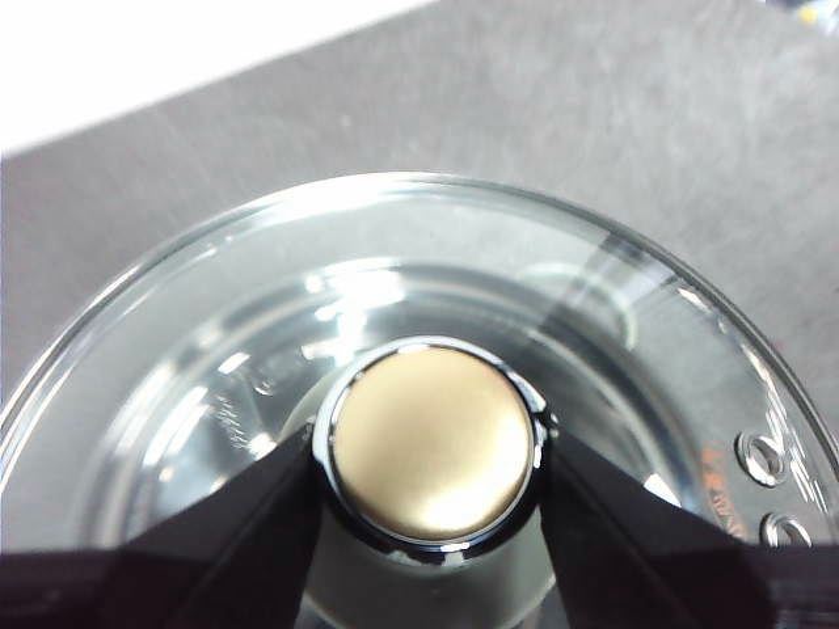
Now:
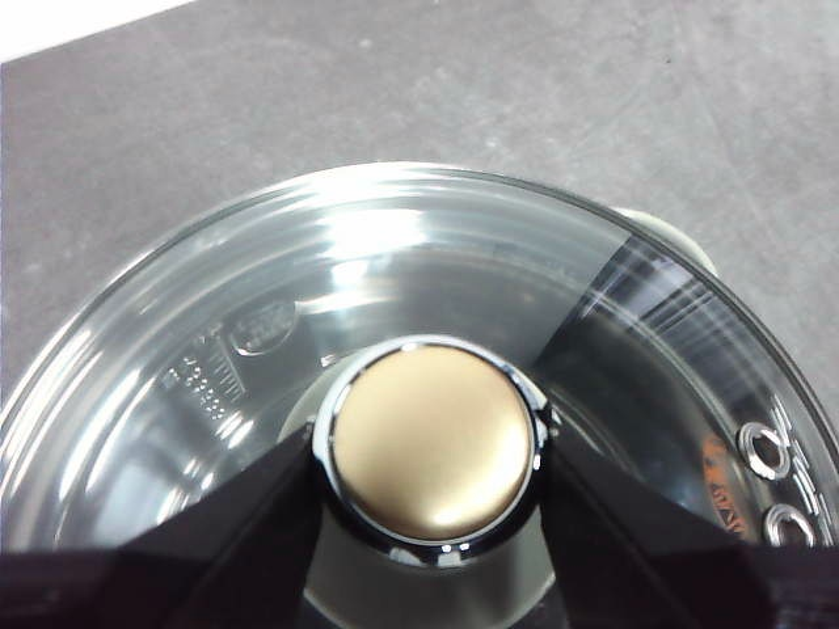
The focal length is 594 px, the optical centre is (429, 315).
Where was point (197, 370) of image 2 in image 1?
[227, 406]
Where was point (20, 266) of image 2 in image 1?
[49, 328]
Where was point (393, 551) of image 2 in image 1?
moved
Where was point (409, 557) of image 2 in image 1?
moved
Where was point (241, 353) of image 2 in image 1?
[261, 392]
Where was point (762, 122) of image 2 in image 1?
[689, 179]
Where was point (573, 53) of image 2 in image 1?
[526, 124]
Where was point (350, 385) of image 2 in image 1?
moved
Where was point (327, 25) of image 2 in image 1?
[311, 106]
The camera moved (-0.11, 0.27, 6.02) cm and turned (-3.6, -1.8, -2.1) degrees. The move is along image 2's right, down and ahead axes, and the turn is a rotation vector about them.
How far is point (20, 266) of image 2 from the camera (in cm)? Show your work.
In image 1: (49, 328)
Lens distortion: small
With the camera's turn undone = (49, 328) rotated by (3.6, 1.8, 2.1) degrees = (75, 277)
Disparity in x = 75 - 20 = 55 px
Pixels from centre = 75 - 429 = -354 px
Depth = (focal length * move right - pixels from centre * move ahead) / disparity = (594 * (-0.11) - (-354) * 6.02) / 55 = (-65.34 - (-2131.08)) / 55 = 2065.74 / 55 = 37.6 cm
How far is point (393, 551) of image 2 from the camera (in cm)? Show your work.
In image 1: it moved, so can't triangulate
Estimated depth ~ 9.7 cm
